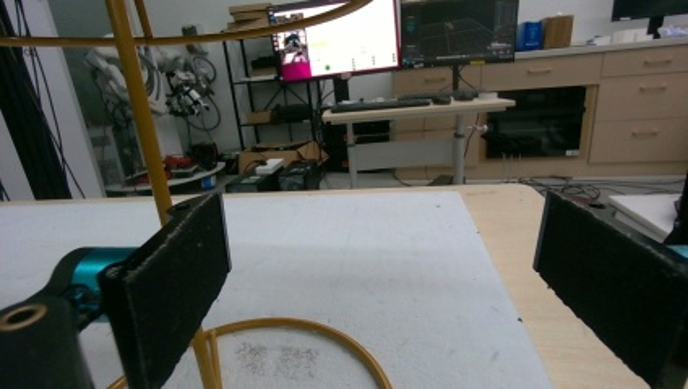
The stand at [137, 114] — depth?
Around 0.110 m.
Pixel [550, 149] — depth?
Around 2.452 m.
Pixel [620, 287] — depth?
Around 0.070 m.
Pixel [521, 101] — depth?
Around 2.408 m.
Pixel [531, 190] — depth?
Around 0.479 m.
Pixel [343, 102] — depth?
Around 1.749 m.
